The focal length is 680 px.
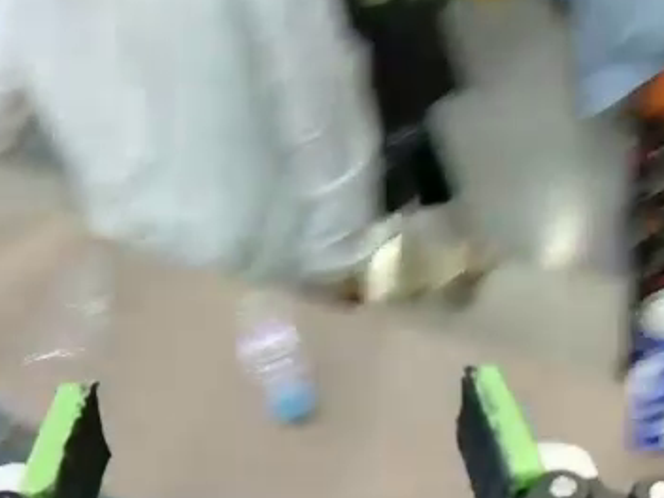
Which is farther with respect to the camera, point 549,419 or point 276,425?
point 276,425

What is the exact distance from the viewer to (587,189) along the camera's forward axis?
223.0 cm

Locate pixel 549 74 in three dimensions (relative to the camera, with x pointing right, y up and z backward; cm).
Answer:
(103.0, 79.4, -299.4)

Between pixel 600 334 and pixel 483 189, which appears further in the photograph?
pixel 483 189

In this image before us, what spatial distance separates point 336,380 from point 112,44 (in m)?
0.503

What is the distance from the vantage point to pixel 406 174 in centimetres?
187.0

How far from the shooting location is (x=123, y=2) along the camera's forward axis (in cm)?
76.3

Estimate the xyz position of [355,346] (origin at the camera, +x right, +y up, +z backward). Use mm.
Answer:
(24, -97, -676)

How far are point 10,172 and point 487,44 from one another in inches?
111.98

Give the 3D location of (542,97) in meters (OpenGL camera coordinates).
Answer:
(0.931, 0.648, -2.835)

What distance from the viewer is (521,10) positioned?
3724mm

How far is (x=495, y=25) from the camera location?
3.647 m

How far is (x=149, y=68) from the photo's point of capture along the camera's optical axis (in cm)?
80.4

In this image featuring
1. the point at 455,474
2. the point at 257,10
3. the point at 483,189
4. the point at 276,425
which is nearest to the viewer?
the point at 455,474

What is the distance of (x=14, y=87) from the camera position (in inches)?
35.68

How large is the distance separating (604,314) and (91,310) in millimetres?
1415

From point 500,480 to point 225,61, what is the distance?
73.9 centimetres

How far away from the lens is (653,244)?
39.66 inches

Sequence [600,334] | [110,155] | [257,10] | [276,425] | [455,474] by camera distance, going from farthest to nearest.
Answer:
[600,334] → [110,155] → [257,10] → [276,425] → [455,474]

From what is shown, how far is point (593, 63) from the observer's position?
0.906 meters

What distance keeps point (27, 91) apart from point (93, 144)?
0.467ft

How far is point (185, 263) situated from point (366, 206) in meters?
0.252

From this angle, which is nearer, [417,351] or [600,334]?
[417,351]
